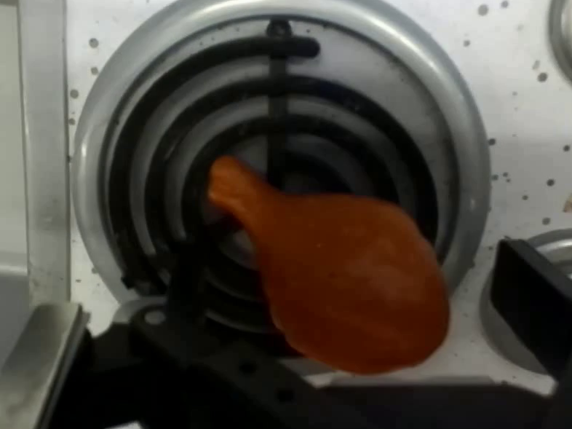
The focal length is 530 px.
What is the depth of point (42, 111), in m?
0.167
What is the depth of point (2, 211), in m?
0.260
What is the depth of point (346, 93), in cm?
14.7
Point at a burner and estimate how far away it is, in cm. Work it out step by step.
Position in the image: (276, 89)
Edges: (84, 237), (459, 83)
Size in the image = sqrt((459 - 84)^2 + (237 - 83)^2) = 405 px
Actual size: about 11.9 cm
Depth = focal length * actual size / size in the image = 530 * 11.9 / 405 = 15.6 cm
